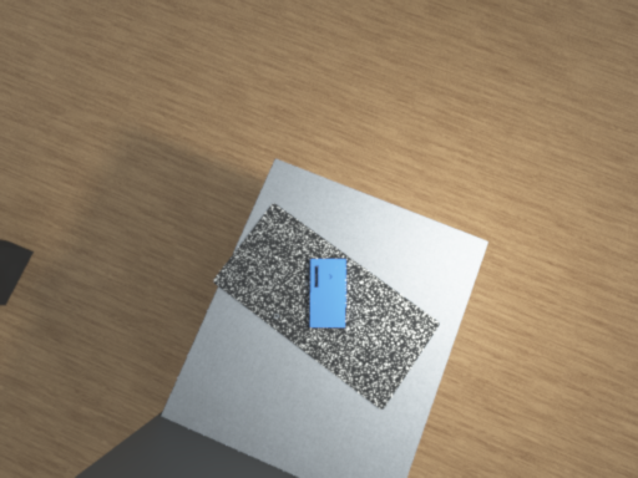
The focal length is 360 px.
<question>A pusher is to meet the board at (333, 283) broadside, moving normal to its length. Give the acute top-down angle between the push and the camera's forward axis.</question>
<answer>about 89°</answer>
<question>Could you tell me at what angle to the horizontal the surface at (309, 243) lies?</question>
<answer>about 0°</answer>
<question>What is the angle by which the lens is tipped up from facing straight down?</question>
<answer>about 8°</answer>
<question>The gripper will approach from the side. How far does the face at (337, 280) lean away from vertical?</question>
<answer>about 89°</answer>
